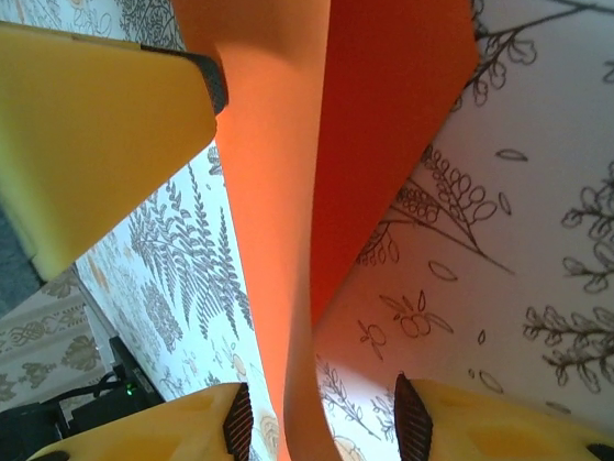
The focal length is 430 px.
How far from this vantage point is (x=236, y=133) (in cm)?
12.5

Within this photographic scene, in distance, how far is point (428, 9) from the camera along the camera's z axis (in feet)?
0.218

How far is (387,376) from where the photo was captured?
10.9 cm

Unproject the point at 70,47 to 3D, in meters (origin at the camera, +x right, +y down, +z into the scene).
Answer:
(-0.033, -0.026, 0.062)

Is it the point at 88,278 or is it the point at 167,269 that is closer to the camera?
the point at 167,269

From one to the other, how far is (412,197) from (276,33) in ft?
0.161

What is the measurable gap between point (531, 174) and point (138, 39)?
0.160 m

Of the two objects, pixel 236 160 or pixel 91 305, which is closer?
pixel 236 160

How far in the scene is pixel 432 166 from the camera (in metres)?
0.078

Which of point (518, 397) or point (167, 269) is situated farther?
point (167, 269)

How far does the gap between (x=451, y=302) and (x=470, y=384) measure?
1.9cm

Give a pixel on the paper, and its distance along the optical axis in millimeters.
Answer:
(278,303), 135 millimeters

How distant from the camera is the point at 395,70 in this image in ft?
0.243

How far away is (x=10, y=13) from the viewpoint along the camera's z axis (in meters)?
0.380

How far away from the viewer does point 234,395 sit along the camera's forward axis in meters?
0.081

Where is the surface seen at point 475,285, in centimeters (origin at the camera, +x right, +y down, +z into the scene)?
(3.1, 1.0, 7.9)

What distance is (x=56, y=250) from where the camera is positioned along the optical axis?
0.063 metres

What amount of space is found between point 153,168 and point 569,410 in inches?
3.23
